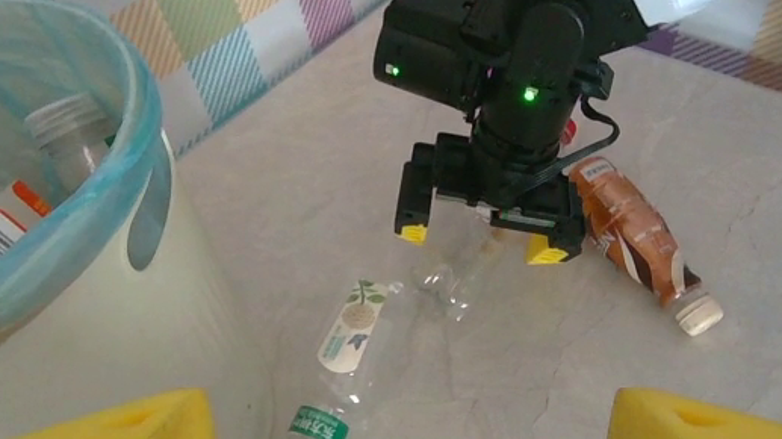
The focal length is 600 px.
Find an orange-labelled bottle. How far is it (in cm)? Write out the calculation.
Position in the image: (623, 224)
Edges: (619, 268), (666, 226)
Size in the image = √((666 - 619)² + (268 - 226)²) = 63 px
Actual size ≈ 5.1 cm
Distance = focal length · actual size / size in the image = 600 · 5.1 / 63 = 48.6 cm
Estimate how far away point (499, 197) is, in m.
0.407
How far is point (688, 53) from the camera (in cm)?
76.3
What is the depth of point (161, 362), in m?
0.263
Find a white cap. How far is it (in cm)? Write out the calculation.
Position in the image: (702, 314)
Edges: (680, 326), (716, 302)
Size in the image = √((716 - 680)² + (326 - 302)²) = 43 px
Actual size ≈ 3.3 cm
Distance = focal length · actual size / size in the image = 600 · 3.3 / 43 = 46.0 cm
